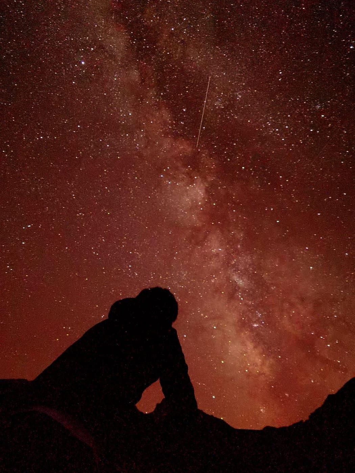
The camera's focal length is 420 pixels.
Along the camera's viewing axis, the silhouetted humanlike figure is 1.99 m out.
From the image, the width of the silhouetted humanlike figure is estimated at 0.57 m.
